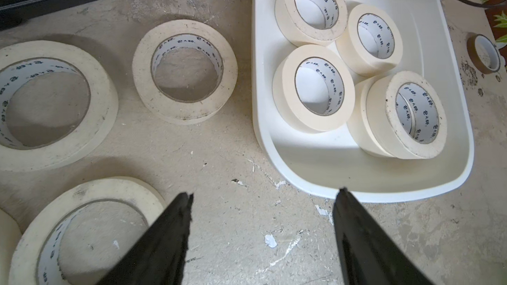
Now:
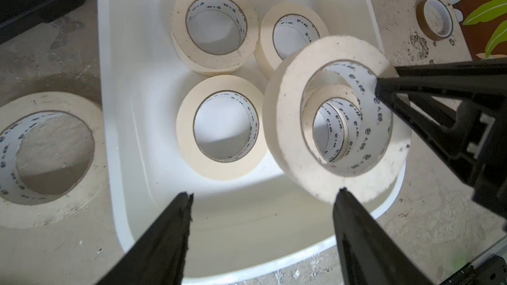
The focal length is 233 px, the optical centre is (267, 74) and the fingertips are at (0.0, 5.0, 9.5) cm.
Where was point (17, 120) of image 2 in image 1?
[174, 35]
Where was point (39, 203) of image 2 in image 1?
[181, 102]
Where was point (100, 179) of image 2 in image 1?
[224, 97]
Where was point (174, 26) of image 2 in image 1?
out of view
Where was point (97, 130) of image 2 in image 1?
[227, 58]
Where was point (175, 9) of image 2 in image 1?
out of view
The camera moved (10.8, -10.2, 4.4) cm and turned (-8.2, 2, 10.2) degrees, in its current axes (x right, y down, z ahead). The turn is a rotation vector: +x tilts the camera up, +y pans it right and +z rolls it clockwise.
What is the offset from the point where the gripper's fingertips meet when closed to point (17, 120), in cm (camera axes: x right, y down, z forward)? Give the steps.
In image 1: (174, 35)
Lens distortion: small
Without the rotation = (174, 35) rotated by (8.2, -2, -10.2) degrees = (153, 18)
Disparity in x = 153 - 17 = 136 px
Pixels from centre = 153 - 267 = -114 px
Depth = (focal length * move right - pixels from centre * move ahead) / disparity = (233 * 10.8 - (-114) * 4.4) / 136 = (2516.4 - (-501.6)) / 136 = 3018 / 136 = 22.2 cm
Right of the camera ~ -23.9 cm
Down from the camera ~ 4.1 cm
Offset = (right, down, depth) - fingertips = (-23.9, 4.1, 22.2) - (0.0, 5.0, 9.5) = (-23.9, -0.9, 12.7) cm
Between the fingers? no
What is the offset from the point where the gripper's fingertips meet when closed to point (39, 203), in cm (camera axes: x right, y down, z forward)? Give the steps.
In image 1: (181, 102)
Lens distortion: small
Without the rotation = (181, 102) rotated by (8.2, -2, -10.2) degrees = (176, 84)
Disparity in x = 176 - 39 = 137 px
Pixels from centre = 176 - 267 = -91 px
Depth = (focal length * move right - pixels from centre * move ahead) / disparity = (233 * 10.8 - (-91) * 4.4) / 137 = (2516.4 - (-400.4)) / 137 = 2916.8 / 137 = 21.3 cm
Right of the camera ~ -20.8 cm
Down from the camera ~ 11.1 cm
Offset = (right, down, depth) - fingertips = (-20.8, 11.1, 21.3) - (0.0, 5.0, 9.5) = (-20.8, 6.1, 11.8) cm
Between the fingers? no
